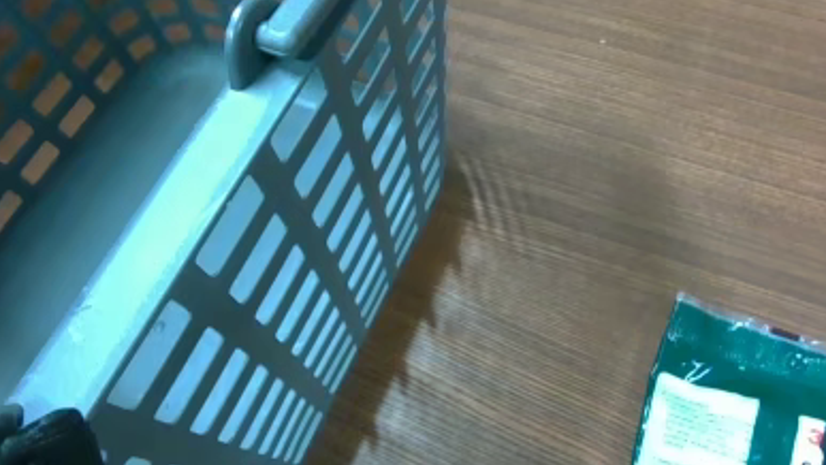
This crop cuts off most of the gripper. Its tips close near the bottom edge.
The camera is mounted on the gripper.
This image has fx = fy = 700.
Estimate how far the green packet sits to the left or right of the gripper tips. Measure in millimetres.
150 to the right
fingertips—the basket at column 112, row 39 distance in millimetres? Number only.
440
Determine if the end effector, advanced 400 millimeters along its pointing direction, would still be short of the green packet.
No.
